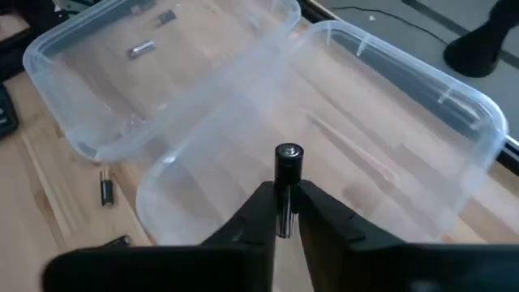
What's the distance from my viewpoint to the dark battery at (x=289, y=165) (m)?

In camera coordinates, the dark battery at (x=289, y=165) has a depth of 0.096 meters.

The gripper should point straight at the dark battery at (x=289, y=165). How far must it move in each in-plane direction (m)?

Before approaching the dark battery at (x=289, y=165), the arm must first move 0.001 meters to the left and 0.015 meters up.

